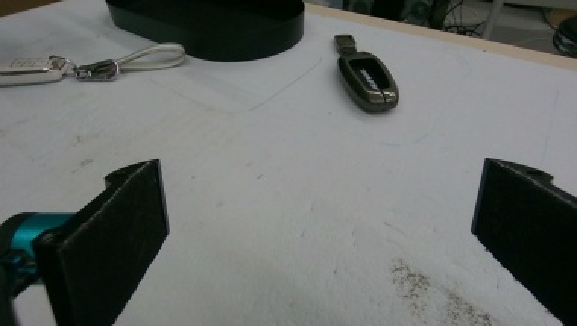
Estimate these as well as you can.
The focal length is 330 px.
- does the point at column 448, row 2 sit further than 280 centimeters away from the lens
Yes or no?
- no
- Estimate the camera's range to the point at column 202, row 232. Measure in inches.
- 7.4 inches
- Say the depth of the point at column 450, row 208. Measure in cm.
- 19.6 centimeters
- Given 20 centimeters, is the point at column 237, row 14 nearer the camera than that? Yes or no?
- no
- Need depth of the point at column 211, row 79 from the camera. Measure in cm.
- 31.6 centimeters
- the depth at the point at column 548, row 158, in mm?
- 226 millimeters
